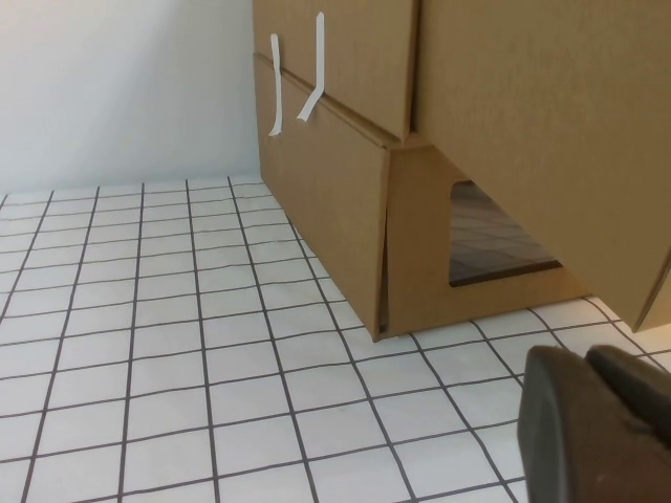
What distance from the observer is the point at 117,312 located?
46.3 cm

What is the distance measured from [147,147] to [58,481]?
0.430 meters

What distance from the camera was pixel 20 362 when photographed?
0.411 meters

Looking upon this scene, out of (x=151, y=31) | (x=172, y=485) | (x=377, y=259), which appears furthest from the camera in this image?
(x=151, y=31)

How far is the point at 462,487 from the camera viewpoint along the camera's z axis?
1.035 feet

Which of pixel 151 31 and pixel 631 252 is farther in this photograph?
pixel 151 31

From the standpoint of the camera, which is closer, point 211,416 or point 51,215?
point 211,416

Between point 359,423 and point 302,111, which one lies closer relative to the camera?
point 359,423

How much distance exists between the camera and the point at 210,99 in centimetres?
66.9

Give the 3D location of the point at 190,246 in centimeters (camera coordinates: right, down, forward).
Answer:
(-12.9, -1.0, 56.0)

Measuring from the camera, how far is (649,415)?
0.089 m

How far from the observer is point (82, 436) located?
34.9 cm

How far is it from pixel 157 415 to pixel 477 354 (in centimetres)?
20.0

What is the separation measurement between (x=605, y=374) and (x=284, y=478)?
24.8cm

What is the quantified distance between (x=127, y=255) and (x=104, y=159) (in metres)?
0.176

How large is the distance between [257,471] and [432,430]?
9.7 cm

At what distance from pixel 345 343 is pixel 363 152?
0.127 metres

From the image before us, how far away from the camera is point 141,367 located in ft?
1.325

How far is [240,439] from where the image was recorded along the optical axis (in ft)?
1.132

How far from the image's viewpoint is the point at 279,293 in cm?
48.4

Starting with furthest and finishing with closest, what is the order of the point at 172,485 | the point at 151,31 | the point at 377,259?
the point at 151,31
the point at 377,259
the point at 172,485

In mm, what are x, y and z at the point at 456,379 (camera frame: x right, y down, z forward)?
(72, 75, 390)

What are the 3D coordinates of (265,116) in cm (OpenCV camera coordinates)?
(-7.1, -14.0, 63.2)
